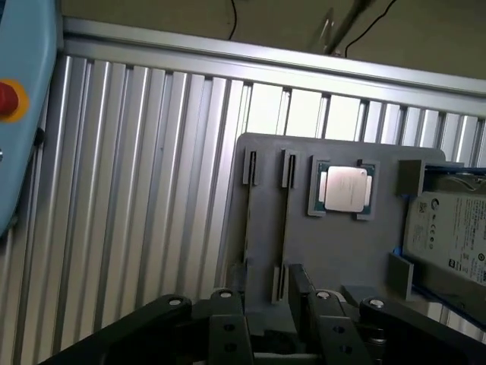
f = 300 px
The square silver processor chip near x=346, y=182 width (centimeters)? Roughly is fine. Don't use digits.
four centimetres
